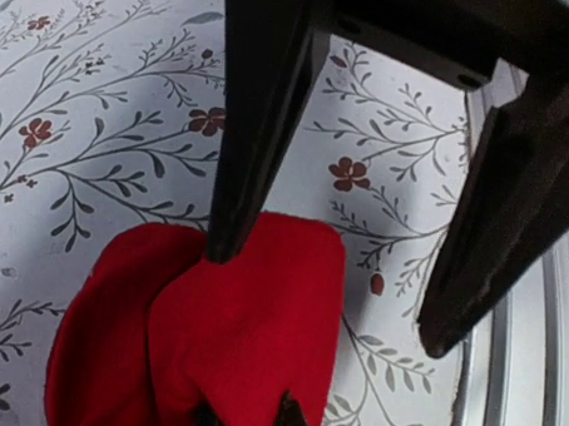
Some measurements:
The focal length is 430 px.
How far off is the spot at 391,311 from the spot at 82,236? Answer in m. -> It comes to 0.11 m.
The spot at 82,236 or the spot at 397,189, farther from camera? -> That would be the spot at 397,189.
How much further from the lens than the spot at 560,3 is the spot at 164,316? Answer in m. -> It's 0.04 m farther away.
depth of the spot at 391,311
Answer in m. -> Approximately 0.14 m.
